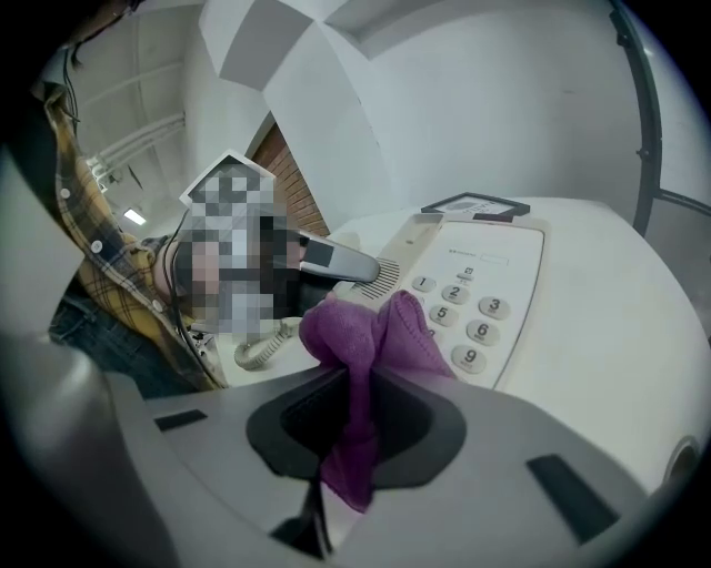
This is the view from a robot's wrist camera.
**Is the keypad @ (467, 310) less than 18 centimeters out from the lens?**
Yes.

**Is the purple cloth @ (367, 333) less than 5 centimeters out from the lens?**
No.

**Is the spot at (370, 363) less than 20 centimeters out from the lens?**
Yes.

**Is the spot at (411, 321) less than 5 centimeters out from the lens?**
No.

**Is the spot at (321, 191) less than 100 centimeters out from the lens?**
Yes.

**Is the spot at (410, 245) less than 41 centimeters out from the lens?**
Yes.

